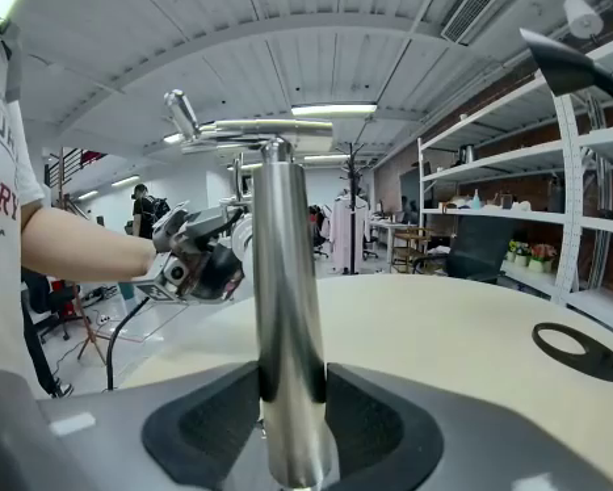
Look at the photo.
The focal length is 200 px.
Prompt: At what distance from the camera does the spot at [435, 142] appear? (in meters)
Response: 2.038 meters

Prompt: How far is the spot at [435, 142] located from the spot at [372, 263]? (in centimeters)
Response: 239.1 centimeters

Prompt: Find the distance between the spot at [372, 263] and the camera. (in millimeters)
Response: 3821 millimeters

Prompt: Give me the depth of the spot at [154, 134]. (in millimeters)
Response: 3058 millimeters

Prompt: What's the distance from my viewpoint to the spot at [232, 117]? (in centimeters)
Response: 317.2 centimeters

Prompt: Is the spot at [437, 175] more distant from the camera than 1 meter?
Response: Yes

